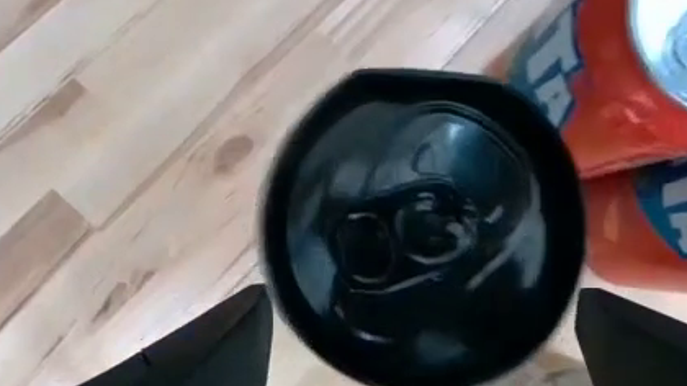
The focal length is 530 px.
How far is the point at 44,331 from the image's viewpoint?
0.360 m

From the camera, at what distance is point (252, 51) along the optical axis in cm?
39.4

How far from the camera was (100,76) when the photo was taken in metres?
0.382

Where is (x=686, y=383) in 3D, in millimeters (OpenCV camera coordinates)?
(48, 27, 69)

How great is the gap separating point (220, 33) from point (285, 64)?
0.051m

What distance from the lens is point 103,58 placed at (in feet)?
1.258

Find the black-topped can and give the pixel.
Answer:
(419, 233)

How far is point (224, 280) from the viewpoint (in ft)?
1.230

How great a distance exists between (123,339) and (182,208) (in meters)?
0.096

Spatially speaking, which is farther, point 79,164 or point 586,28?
point 79,164

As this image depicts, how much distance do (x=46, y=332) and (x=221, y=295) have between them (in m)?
0.114

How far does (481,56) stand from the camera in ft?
1.349

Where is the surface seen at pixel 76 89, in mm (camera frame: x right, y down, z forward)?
(-181, -70, 379)

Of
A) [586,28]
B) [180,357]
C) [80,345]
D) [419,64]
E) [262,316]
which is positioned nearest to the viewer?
[180,357]

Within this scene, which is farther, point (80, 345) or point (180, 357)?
point (80, 345)

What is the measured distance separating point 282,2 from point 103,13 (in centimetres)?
12.3

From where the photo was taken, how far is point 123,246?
0.371 m

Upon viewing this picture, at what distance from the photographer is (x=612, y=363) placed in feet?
0.286
